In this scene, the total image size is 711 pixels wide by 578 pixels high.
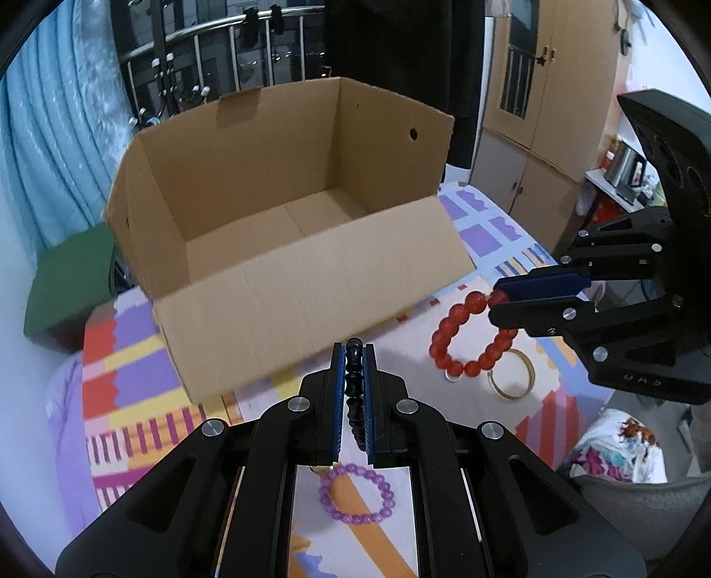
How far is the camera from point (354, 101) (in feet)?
1.076

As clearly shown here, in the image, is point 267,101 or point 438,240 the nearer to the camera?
point 438,240

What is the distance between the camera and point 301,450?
2.64 inches

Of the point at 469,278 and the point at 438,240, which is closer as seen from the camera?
the point at 438,240

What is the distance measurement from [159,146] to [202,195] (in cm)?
11.0

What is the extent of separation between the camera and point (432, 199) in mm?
273

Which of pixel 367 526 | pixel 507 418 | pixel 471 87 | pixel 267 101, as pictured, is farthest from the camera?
pixel 471 87

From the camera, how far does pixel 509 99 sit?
1023mm

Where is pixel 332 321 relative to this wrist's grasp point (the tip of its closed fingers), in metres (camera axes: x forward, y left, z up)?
(0.094, 0.015, 0.009)

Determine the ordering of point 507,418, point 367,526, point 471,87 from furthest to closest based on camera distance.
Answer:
point 471,87, point 507,418, point 367,526

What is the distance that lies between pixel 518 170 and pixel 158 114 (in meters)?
1.600

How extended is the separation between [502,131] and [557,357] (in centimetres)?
143.8

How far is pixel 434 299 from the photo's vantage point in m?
0.342

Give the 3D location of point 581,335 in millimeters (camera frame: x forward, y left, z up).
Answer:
(88, -101, -20)

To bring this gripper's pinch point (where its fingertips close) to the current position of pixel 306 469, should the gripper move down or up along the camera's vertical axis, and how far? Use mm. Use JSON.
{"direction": "down", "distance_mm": 138}

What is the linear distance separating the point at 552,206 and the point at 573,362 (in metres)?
1.229

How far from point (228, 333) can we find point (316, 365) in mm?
116

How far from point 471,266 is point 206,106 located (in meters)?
0.386

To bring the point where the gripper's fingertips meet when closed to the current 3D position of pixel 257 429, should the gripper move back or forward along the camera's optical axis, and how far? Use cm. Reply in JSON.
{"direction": "back", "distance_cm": 6.4}

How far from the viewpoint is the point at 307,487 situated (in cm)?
20.9

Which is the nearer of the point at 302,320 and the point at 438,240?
the point at 302,320

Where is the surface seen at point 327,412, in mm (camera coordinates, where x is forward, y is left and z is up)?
(78, 7, -38)

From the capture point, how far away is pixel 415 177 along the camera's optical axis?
0.978 ft

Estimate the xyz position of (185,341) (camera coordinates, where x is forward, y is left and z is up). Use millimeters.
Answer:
(192, 135, -42)

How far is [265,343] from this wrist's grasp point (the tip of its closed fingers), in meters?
0.104

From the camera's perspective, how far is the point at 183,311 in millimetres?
196

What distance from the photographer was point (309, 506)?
0.197m
